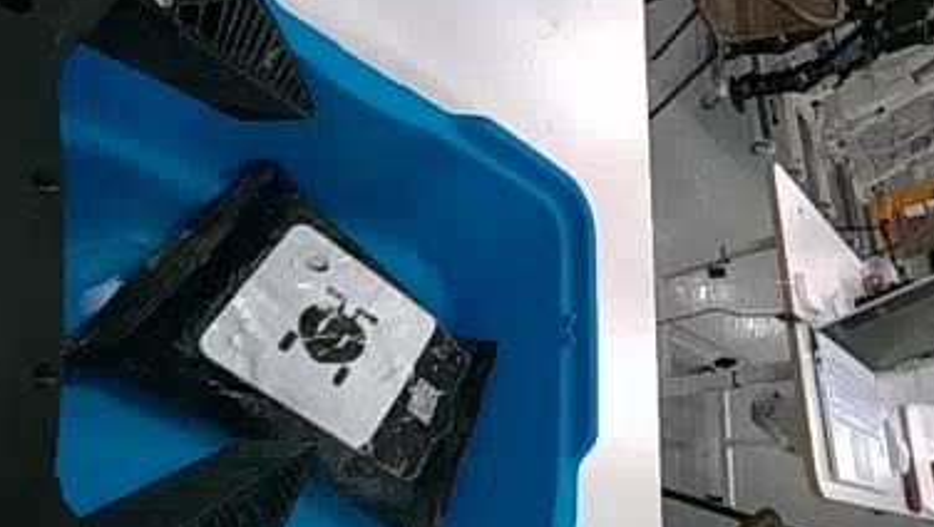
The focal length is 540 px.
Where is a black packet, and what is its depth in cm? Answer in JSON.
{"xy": [259, 321], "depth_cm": 17.6}
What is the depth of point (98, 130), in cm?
18.0
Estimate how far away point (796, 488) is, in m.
2.684
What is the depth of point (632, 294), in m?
0.419
